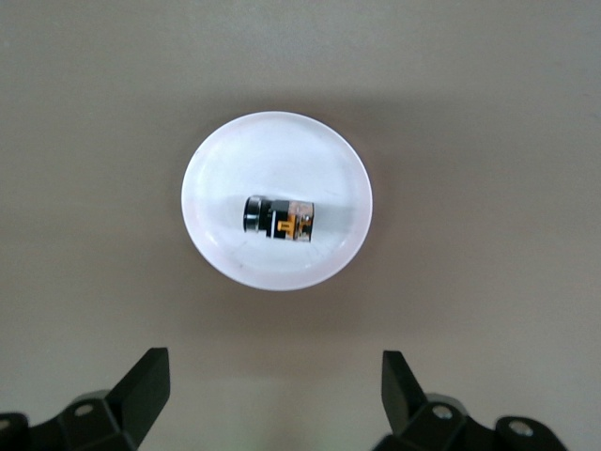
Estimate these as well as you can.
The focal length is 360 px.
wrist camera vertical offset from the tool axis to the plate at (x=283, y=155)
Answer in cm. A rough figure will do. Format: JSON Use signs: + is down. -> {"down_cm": -11}
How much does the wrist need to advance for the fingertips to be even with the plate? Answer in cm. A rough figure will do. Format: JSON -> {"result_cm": 20}
